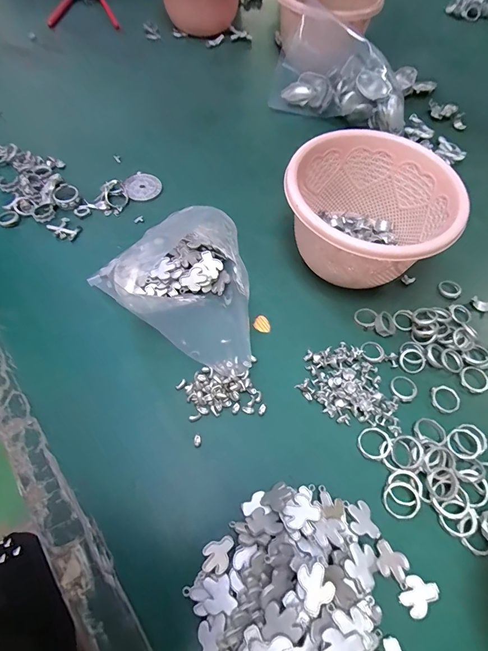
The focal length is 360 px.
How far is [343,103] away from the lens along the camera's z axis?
18.80 inches

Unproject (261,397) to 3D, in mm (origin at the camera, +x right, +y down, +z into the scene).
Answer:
(15, 59, 300)

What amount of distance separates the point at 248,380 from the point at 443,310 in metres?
0.20

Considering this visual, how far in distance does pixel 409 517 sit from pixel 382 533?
23mm

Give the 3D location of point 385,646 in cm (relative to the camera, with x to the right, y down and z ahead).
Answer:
(8.6, 19.5, 22.2)

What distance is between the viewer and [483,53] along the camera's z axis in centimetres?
62.6

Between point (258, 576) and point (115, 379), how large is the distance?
0.18m

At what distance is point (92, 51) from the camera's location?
57.2 cm

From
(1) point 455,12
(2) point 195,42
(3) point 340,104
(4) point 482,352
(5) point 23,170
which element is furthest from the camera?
(1) point 455,12

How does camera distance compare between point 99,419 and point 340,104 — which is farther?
point 340,104

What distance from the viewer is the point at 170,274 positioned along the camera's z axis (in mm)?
339

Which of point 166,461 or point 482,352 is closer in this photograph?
point 166,461

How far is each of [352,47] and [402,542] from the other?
21.95 inches

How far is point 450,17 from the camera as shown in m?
0.67

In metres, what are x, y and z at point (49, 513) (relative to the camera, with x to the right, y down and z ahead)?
(-0.134, 0.130, 0.251)

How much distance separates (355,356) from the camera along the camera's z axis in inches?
12.51

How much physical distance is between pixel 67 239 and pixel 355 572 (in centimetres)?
38.2

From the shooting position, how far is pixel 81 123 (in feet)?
2.30

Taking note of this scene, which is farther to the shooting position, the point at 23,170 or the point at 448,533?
the point at 23,170

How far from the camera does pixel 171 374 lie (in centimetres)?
30.7

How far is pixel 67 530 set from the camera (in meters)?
0.25

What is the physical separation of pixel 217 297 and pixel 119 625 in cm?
25.2

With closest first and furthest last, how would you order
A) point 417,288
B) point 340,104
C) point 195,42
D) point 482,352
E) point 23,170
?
point 482,352 < point 417,288 < point 23,170 < point 340,104 < point 195,42
